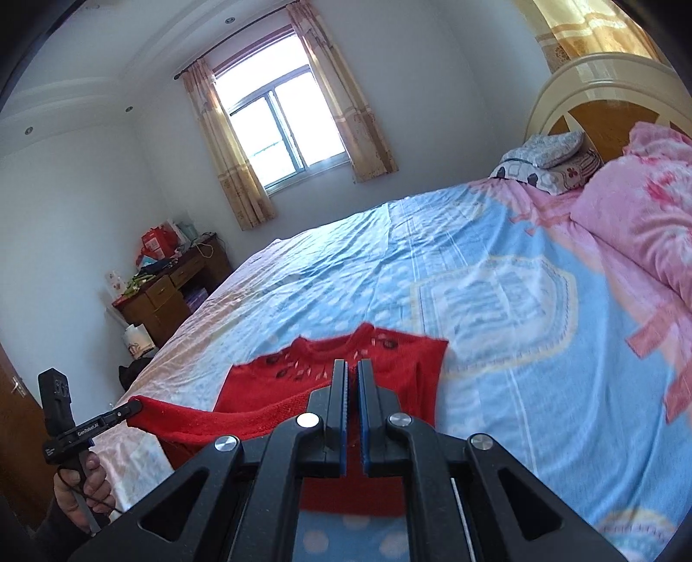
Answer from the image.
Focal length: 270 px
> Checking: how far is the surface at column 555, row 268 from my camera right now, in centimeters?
40.2 cm
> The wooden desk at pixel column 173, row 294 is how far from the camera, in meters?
1.814 m
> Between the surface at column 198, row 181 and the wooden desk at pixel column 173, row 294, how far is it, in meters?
1.222 m
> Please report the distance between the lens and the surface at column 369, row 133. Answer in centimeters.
174.9 cm
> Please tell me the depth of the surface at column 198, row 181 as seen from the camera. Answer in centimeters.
220.0 cm
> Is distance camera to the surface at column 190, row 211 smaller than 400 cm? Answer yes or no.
yes
